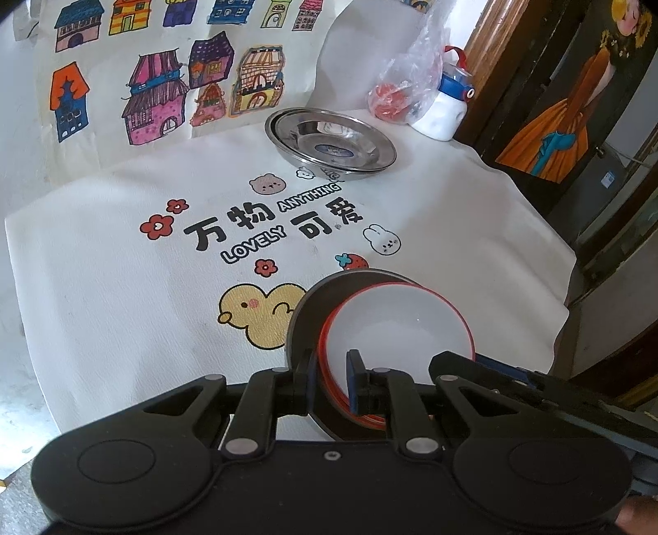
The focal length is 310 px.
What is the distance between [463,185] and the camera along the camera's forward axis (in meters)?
0.445

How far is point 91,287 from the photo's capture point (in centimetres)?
18.3

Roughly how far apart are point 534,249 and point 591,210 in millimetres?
1790

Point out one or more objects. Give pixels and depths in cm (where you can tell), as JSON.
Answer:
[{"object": "clear plastic bag", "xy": [405, 86]}, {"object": "grey metal bowl", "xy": [312, 304], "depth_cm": 17.1}]

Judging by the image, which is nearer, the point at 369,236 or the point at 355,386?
the point at 355,386

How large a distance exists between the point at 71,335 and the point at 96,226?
106 millimetres

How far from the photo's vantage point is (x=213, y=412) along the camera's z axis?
0.251ft

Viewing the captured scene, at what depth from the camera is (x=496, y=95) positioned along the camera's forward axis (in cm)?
59.1

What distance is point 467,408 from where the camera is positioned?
70 millimetres

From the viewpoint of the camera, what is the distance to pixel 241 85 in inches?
12.31

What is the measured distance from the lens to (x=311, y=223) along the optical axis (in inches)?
11.45

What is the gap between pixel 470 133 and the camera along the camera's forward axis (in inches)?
26.30

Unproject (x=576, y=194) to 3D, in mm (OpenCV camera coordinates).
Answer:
(1338, -488, 1228)

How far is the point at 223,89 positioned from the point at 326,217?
20.9 centimetres

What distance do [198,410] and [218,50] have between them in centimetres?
35.5

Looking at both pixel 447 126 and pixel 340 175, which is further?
pixel 447 126

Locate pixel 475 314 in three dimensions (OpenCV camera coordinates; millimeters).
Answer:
(146, 31, 287)

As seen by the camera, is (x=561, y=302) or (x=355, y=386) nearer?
(x=355, y=386)
